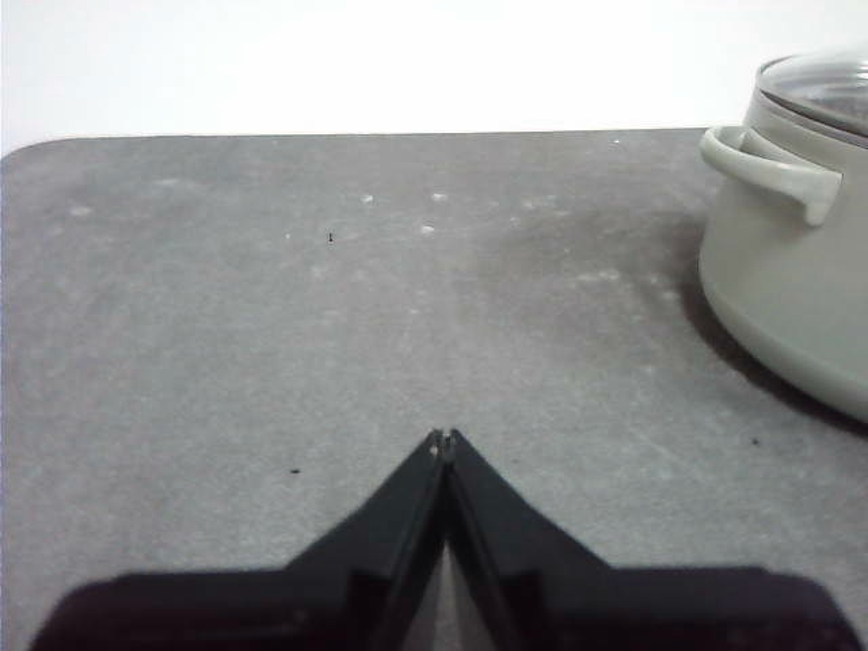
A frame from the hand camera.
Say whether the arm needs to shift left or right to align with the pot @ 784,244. Right.
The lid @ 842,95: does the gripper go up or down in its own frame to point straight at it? Up.
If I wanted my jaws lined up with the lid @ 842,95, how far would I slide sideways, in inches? Right 9.5 inches.
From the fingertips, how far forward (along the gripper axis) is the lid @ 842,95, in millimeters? Roughly 295 millimeters.
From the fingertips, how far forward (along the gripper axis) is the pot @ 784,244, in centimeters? Roughly 18.0 centimeters.
